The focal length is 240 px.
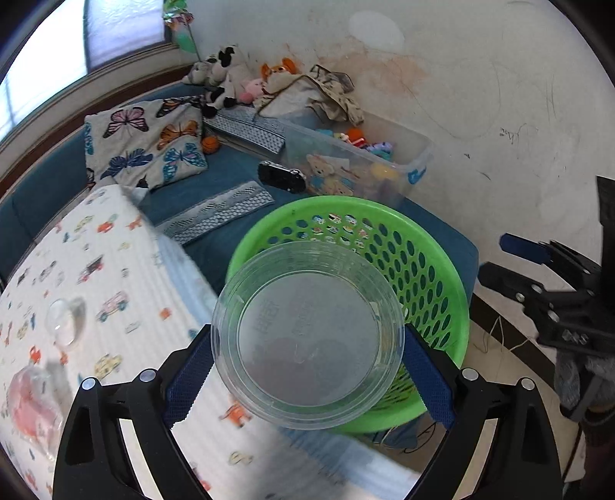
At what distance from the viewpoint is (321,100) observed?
0.697 m

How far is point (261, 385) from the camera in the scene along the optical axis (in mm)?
104

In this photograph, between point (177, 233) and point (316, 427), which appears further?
point (177, 233)

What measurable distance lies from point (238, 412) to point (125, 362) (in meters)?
0.124

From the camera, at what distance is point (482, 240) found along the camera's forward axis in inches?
27.23

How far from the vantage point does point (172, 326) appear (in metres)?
0.194

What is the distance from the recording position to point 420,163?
1.713 feet

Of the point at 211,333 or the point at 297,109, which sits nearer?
the point at 211,333

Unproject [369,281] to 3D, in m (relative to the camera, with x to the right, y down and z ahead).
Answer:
(0.033, 0.010, 0.122)

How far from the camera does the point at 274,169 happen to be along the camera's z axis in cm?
74.2

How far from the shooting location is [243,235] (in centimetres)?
66.3

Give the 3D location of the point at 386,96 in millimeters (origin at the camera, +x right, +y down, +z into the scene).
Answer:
(269, -559, 624)

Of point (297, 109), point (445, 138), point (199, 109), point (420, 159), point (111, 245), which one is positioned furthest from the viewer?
point (199, 109)

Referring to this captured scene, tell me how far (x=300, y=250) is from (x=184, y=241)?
633 millimetres

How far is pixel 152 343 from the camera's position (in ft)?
0.594

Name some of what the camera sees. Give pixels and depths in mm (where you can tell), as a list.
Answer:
- green mesh basket (434, 269)
- small clear dome lid (62, 323)
- patterned table cloth (115, 269): 226 mm
- clear round plastic container (308, 335)

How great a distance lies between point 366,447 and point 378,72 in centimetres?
91.5

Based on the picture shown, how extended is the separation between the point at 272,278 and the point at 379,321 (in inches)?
2.34
